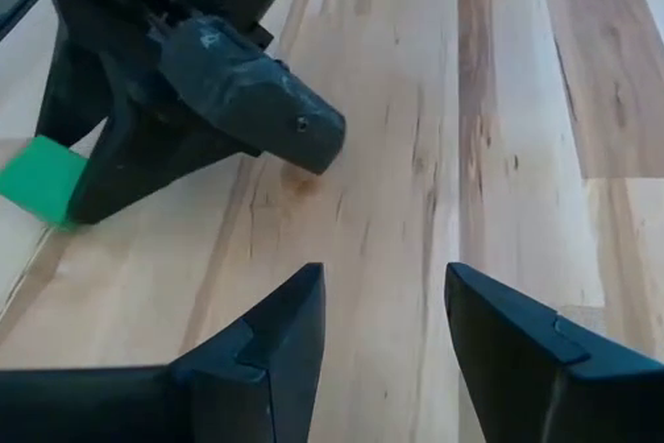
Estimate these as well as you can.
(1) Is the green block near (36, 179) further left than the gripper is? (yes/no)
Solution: Yes
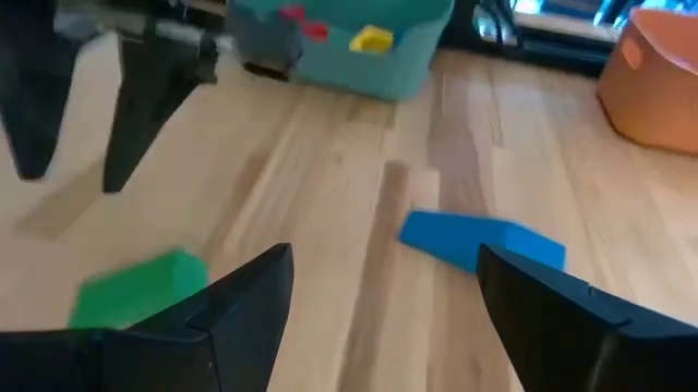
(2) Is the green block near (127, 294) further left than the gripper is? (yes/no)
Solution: Yes
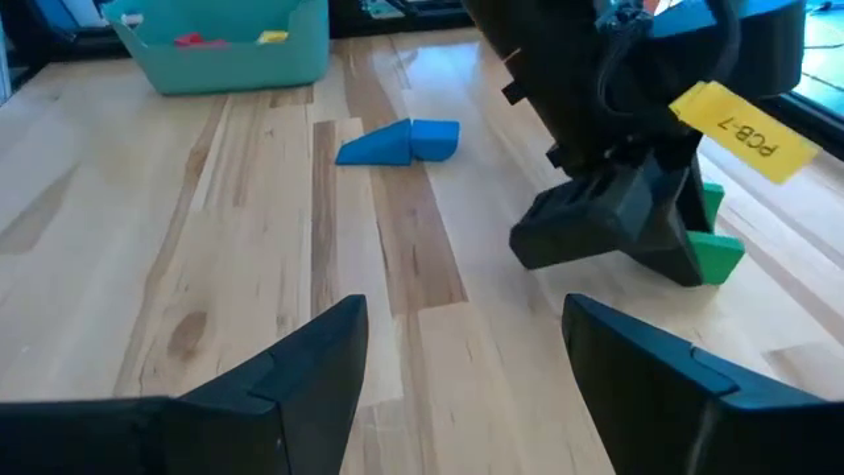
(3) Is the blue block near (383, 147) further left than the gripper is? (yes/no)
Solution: Yes
